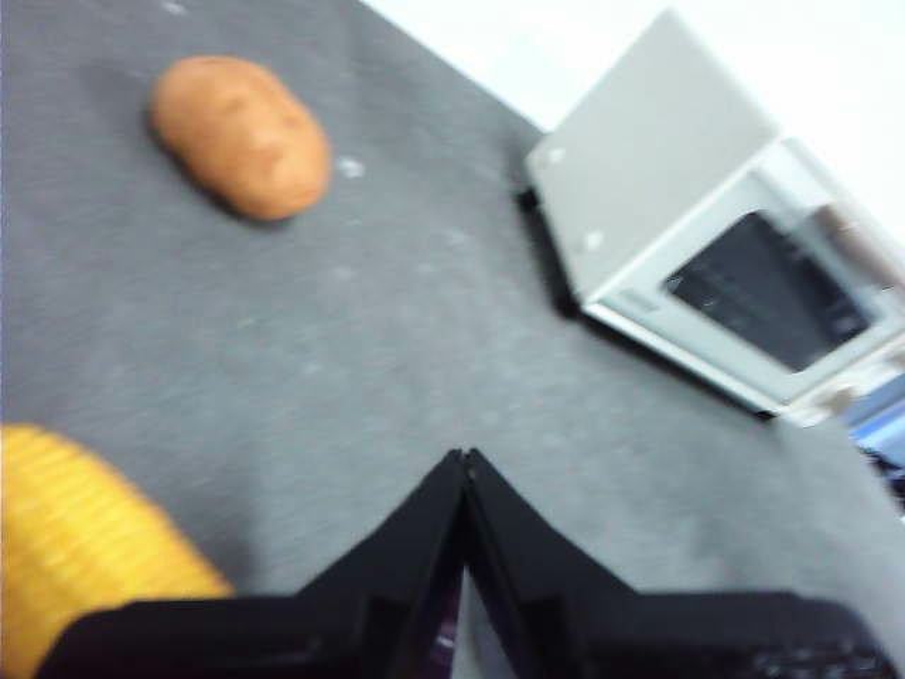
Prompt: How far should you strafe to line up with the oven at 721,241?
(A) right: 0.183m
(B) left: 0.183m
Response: (A)

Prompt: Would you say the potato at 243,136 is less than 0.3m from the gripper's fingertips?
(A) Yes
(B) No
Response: (A)

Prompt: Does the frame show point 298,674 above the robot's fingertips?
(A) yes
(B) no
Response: (B)

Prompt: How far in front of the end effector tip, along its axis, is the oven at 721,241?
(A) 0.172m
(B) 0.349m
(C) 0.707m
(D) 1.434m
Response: (B)

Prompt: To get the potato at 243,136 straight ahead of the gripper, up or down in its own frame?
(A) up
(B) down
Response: (A)

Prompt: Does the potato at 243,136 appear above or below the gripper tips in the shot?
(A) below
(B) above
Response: (B)

